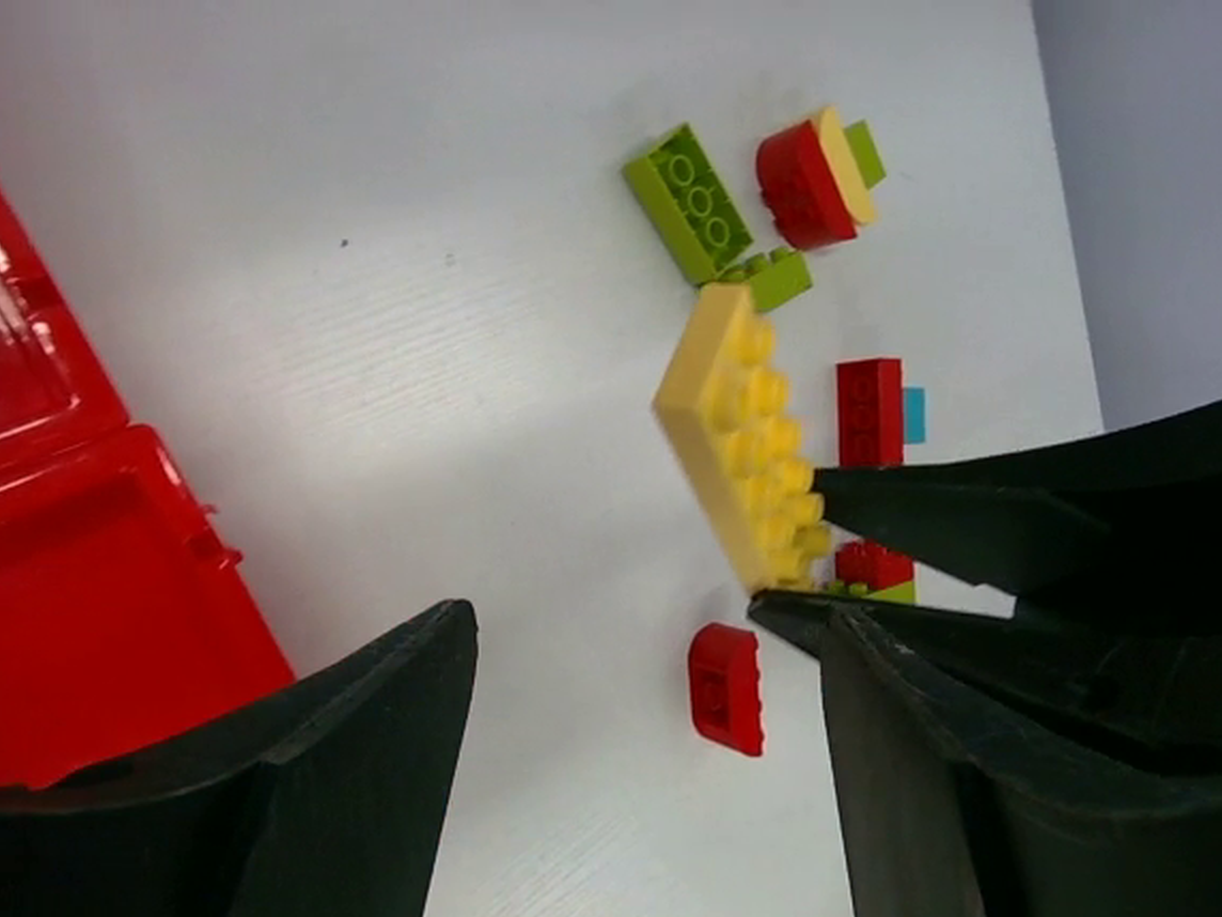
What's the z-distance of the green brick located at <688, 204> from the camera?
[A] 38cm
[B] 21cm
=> A
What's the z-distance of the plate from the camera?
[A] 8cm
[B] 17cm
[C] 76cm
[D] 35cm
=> B
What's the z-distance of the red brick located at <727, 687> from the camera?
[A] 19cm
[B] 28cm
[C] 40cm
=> C
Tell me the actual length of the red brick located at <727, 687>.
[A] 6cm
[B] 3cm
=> A
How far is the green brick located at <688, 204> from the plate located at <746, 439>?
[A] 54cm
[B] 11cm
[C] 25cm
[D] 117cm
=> C
